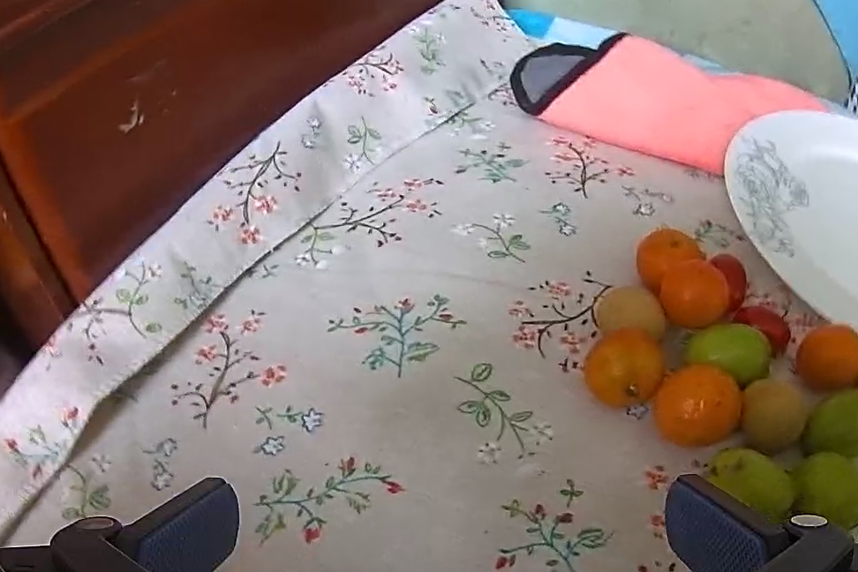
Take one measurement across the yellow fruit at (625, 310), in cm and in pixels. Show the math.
Physical span ≈ 2.9 cm
Endpoints: (595, 306), (663, 315)
Span in pixels = √((663 − 595)² + (315 − 306)²) = 69 px
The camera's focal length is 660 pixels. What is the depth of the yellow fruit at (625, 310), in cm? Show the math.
Distance = focal length × physical span / span in pixels = 660 × 2.9 / 69 = 27.7 cm
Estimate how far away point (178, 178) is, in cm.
31.5
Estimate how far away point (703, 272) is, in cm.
26.2
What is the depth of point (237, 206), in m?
0.311
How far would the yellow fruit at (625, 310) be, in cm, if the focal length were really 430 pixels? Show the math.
Distance = focal length × physical span / span in pixels = 430 × 2.9 / 69 = 18.1 cm
